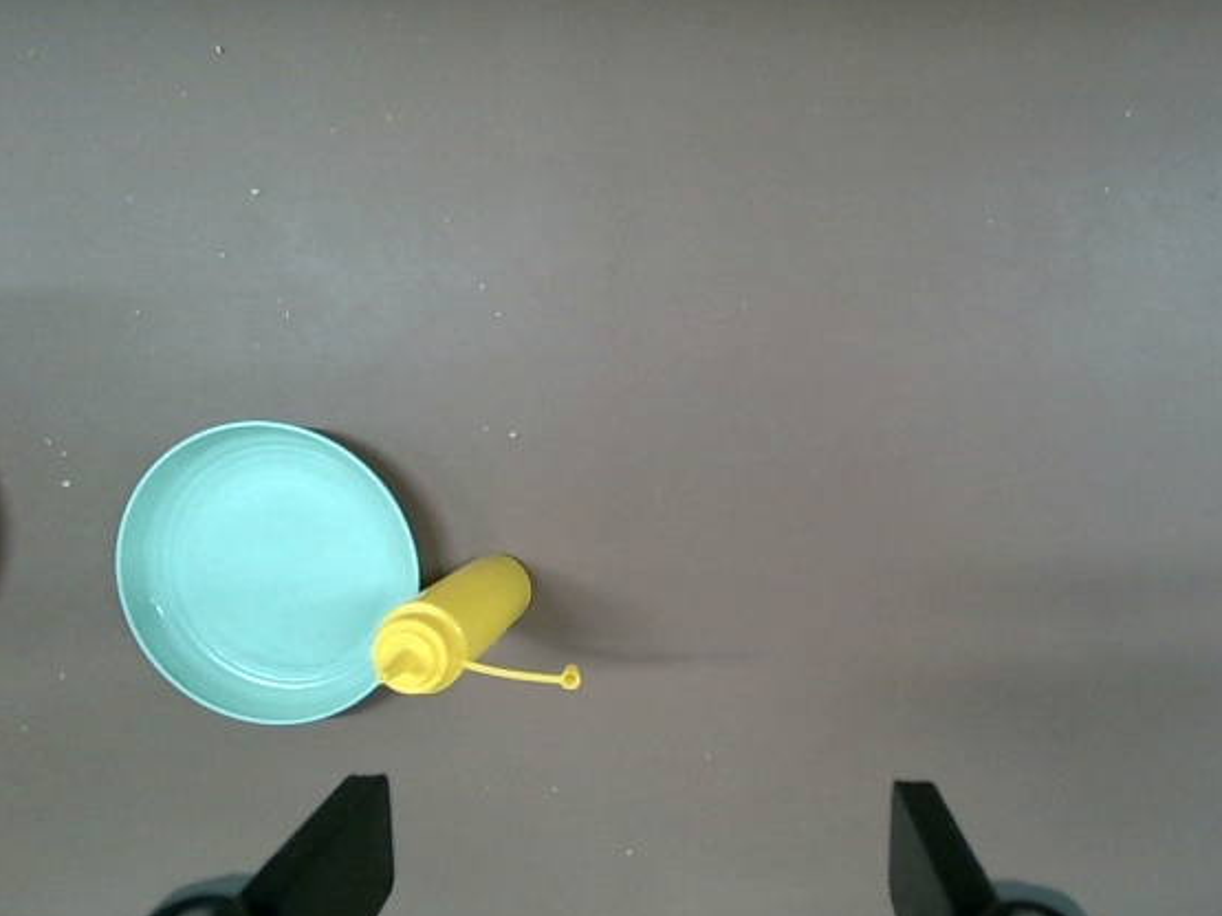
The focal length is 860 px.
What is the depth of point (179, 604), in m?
0.56
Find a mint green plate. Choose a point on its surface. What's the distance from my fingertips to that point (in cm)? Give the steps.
Where the fingertips would meet: pixel (649, 800), depth ≈ 16.4 cm
Mint green plate: pixel (267, 551), depth ≈ 55.7 cm
Ahead = object depth - fingertip depth = 55.7 - 16.4 = 39.3 cm
Right of the fingertips ≈ -27.7 cm
Down from the fingertips ≈ -2.0 cm
Total distance = √(ahead² + right² + down²) = √(39.3² + (-27.7)² + (-2.0)²) = 48.1 cm
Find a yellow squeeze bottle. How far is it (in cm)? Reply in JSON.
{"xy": [432, 639], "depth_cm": 41.0}
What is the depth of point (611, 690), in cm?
56.6
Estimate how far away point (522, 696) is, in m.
0.57
